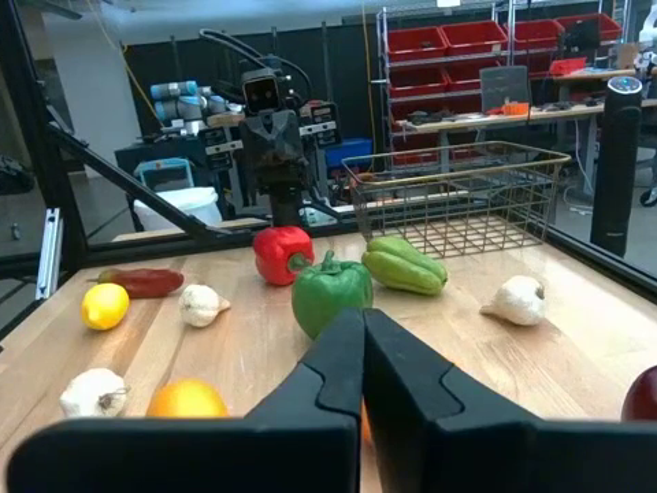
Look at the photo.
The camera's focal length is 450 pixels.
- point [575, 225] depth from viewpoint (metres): 3.02
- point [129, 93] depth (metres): 4.54
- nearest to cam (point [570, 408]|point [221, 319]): point [570, 408]
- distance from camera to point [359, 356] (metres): 0.08
